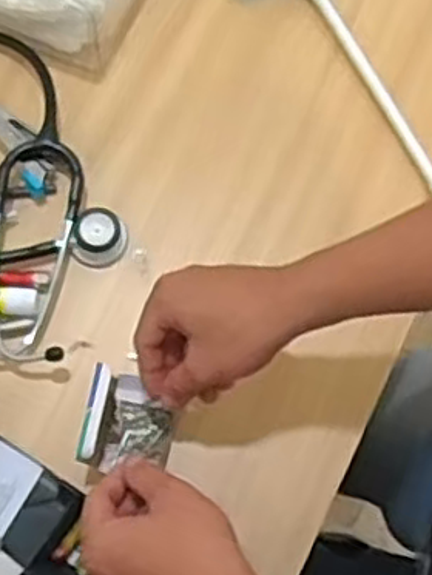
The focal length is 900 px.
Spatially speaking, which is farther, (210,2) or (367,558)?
(367,558)

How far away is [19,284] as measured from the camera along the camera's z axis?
66.0 cm

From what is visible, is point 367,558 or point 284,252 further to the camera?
point 367,558

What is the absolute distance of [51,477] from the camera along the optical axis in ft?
2.075

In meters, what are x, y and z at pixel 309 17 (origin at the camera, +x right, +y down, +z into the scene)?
(0.074, -0.216, 0.733)

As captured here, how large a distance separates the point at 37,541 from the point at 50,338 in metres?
0.146

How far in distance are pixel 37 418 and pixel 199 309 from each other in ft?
0.599

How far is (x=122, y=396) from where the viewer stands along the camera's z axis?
651 millimetres

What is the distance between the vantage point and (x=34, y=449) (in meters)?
0.640

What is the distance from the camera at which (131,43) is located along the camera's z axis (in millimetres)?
723

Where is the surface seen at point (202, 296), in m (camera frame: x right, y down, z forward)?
(-0.008, 0.006, 0.540)

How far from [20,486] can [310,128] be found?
0.348 meters

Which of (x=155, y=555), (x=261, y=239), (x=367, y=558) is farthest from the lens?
(x=367, y=558)

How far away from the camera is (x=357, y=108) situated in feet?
2.365

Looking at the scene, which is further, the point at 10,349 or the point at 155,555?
the point at 10,349

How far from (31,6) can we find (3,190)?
0.140 metres

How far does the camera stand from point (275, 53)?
723 mm

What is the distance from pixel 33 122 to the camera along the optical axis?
0.701m

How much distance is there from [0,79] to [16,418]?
0.885ft

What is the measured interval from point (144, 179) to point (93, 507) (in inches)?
10.82

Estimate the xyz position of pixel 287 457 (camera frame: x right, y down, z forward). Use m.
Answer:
(0.050, 0.120, 0.645)

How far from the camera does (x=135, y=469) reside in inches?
21.89

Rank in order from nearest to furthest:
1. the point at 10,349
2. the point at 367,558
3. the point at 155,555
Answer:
the point at 155,555 < the point at 10,349 < the point at 367,558
